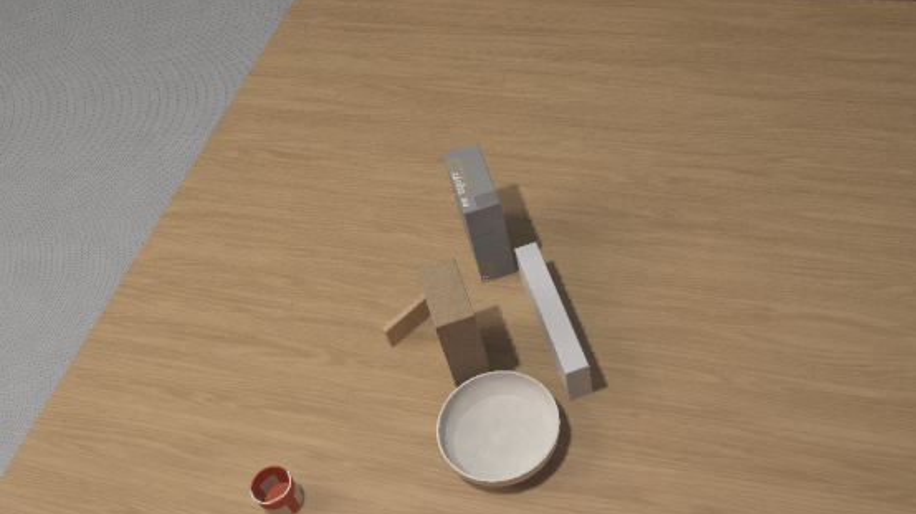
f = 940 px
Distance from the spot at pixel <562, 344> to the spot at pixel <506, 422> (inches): 3
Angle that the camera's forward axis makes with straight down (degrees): 40
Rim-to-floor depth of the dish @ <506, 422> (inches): 1
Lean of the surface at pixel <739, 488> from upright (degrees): 90
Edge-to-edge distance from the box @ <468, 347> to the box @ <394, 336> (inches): 1
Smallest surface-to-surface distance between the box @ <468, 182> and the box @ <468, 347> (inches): 2
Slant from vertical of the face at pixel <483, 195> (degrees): 90
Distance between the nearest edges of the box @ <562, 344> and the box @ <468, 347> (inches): 2
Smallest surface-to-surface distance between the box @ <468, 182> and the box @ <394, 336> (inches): 2
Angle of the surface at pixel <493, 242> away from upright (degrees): 0
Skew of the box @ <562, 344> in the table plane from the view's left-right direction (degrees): 75
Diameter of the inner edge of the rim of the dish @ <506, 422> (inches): 4
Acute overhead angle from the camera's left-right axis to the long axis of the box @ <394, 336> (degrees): 42
